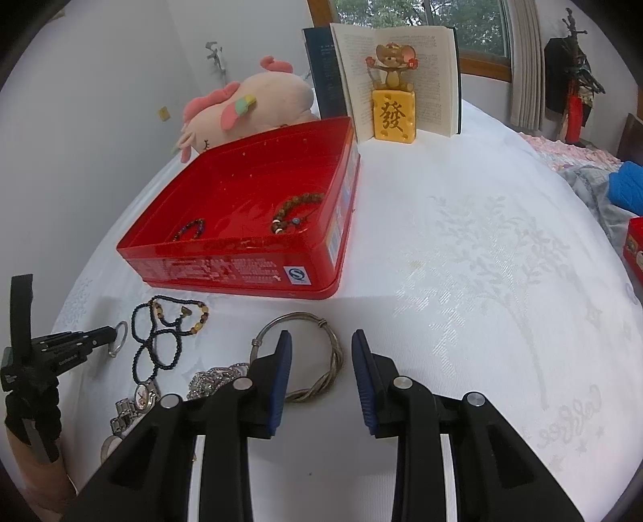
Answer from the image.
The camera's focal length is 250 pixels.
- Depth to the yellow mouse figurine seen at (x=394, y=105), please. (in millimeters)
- In this image, the depth of the yellow mouse figurine seen at (x=394, y=105) is roughly 305 mm.
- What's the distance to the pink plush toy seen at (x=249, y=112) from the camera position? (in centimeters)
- The pink plush toy seen at (x=249, y=112) is at a depth of 38.0 cm.
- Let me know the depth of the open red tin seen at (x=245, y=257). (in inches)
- Relative to the camera, the open red tin seen at (x=245, y=257) sits at a depth of 6.5 in.
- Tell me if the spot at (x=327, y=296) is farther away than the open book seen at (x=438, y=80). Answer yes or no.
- No.
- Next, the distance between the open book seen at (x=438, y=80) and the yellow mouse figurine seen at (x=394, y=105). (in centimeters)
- The open book seen at (x=438, y=80) and the yellow mouse figurine seen at (x=394, y=105) sit about 9.1 cm from each other.
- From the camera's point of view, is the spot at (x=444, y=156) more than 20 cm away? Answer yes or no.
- Yes.
